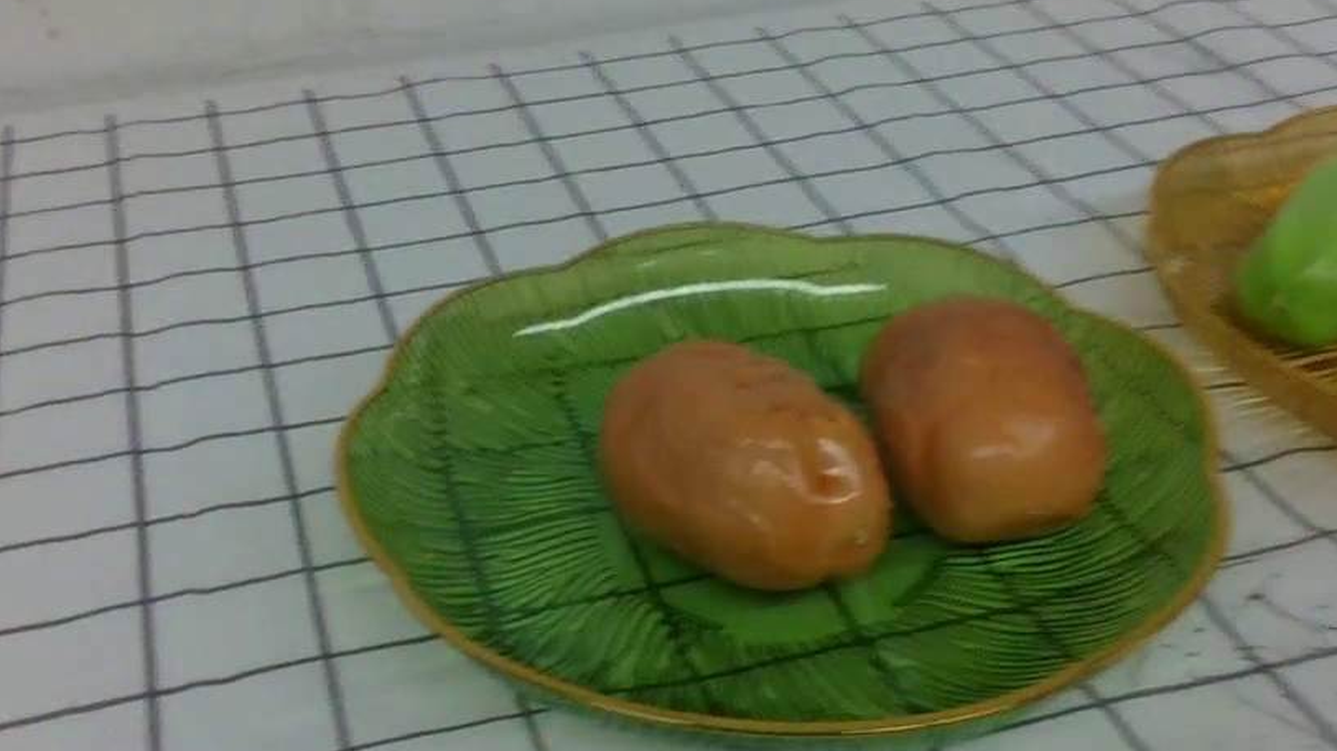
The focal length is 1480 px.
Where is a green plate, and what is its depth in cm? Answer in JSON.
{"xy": [893, 662], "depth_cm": 40.0}
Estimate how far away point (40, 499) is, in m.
0.478
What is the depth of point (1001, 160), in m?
0.649
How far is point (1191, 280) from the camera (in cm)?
50.9
